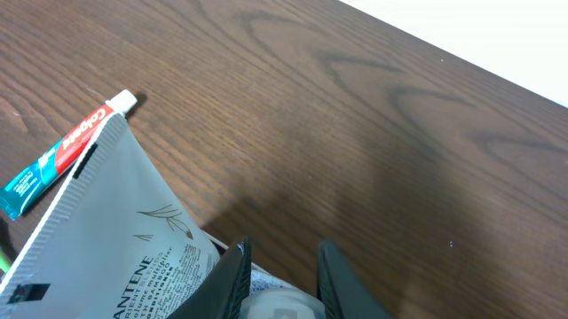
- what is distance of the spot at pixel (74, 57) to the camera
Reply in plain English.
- That's 0.318 m.
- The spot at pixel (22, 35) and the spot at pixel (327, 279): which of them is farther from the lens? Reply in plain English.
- It's the spot at pixel (22, 35).
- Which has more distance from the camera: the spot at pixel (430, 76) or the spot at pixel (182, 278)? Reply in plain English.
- The spot at pixel (430, 76) is farther.
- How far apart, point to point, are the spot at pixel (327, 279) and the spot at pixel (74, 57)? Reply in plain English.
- 0.375 m or so.
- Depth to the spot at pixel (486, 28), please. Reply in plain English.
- The depth is 0.318 m.
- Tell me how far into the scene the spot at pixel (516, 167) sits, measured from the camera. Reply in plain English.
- Estimated at 0.314 m.
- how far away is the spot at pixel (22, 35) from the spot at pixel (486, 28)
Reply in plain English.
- About 0.521 m, straight-line.
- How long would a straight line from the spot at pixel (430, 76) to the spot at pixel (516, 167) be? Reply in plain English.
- Estimated: 0.139 m.
